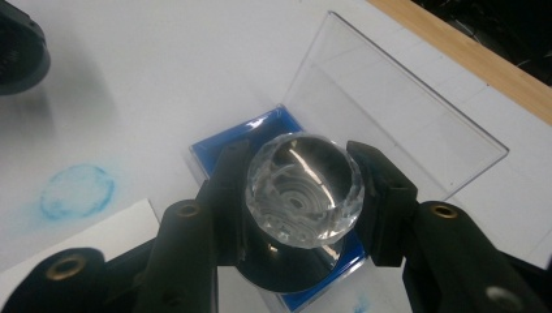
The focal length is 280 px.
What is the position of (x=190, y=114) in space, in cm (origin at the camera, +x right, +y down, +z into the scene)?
(-7.5, -3.8, 25.1)

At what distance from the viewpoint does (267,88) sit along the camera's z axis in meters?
0.276

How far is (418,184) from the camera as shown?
0.229 meters

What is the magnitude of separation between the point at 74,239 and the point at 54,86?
0.155 m

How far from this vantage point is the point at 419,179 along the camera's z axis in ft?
0.761

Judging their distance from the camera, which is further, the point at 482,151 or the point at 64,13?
the point at 64,13

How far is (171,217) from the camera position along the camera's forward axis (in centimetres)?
7.1

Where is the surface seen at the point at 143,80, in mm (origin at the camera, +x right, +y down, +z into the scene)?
(-125, -74, 269)

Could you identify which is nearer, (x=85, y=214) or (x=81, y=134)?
(x=85, y=214)

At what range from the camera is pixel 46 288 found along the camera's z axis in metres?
0.053

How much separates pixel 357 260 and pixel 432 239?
0.123 metres

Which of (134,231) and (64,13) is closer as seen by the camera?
(134,231)

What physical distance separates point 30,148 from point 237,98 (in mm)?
171

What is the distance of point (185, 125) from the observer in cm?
24.3

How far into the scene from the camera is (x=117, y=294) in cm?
6.1

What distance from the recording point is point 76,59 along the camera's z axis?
0.911 ft

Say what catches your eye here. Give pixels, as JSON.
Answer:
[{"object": "faceted clear stamp", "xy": [302, 189]}]

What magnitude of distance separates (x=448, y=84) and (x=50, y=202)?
0.377 meters
